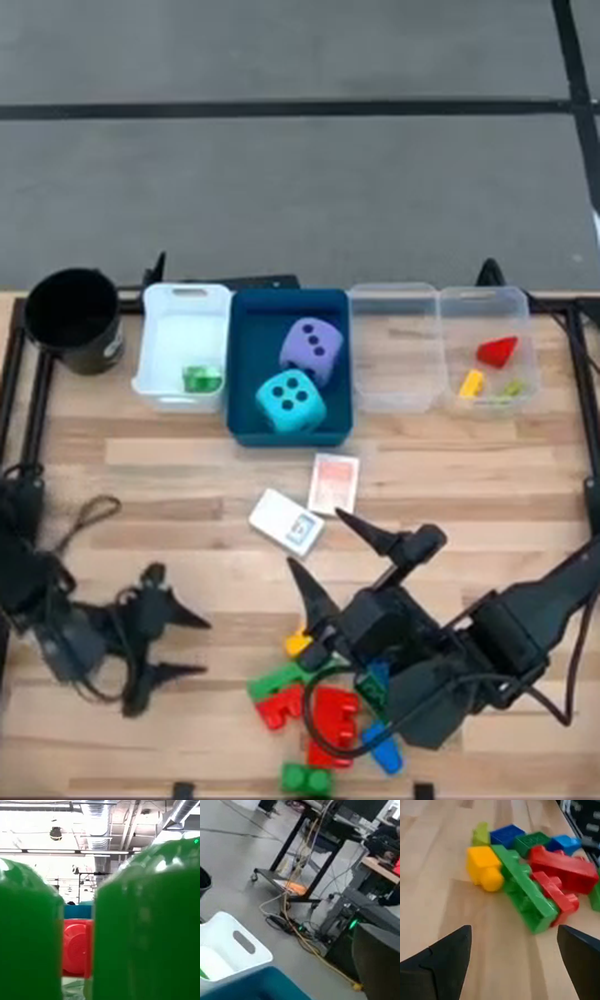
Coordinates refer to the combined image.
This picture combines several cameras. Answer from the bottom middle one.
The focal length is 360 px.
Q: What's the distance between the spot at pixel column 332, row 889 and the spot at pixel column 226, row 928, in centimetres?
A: 350.5cm.
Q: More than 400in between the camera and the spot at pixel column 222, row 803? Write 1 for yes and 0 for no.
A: 0
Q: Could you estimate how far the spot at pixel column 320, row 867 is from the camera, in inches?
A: 160.7in.
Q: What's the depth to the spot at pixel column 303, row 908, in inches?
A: 154.7in.
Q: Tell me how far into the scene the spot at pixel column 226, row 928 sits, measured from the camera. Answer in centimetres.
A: 67.9cm.
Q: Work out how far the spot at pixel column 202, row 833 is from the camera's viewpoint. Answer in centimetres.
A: 434.7cm.
